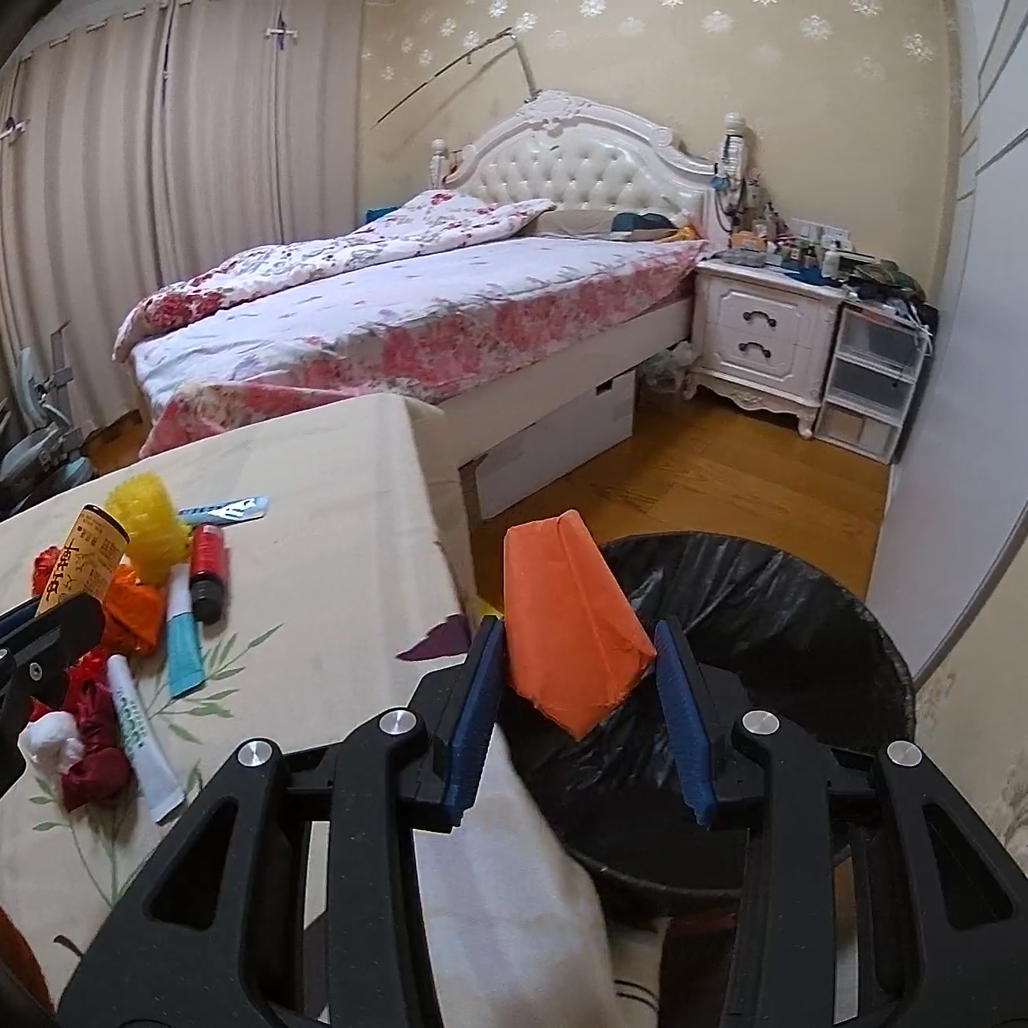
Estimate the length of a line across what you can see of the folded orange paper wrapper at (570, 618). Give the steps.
True size ≈ 3.2 cm
Edges: (508, 654), (621, 590)
Size in pixels = √((621 − 508)² + (654 − 590)²) = 130 px
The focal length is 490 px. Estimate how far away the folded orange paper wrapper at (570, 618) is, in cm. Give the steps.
Distance = focal length × true size ÷ size in pixels = 490 × 3.2 ÷ 130 = 12.1 cm
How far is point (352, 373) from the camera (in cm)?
71.1
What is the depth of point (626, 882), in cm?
17.3
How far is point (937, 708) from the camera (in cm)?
31.9
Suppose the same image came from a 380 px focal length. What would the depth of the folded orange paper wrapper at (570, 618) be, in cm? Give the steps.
Distance = focal length × true size ÷ size in pixels = 380 × 3.2 ÷ 130 = 9.4 cm
